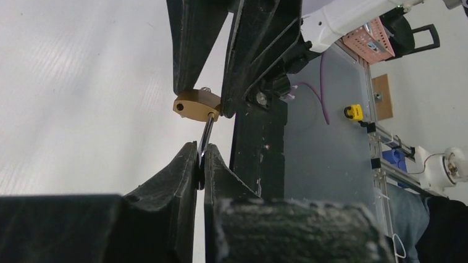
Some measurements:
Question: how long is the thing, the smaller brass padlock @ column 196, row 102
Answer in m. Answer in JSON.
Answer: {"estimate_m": 0.030}

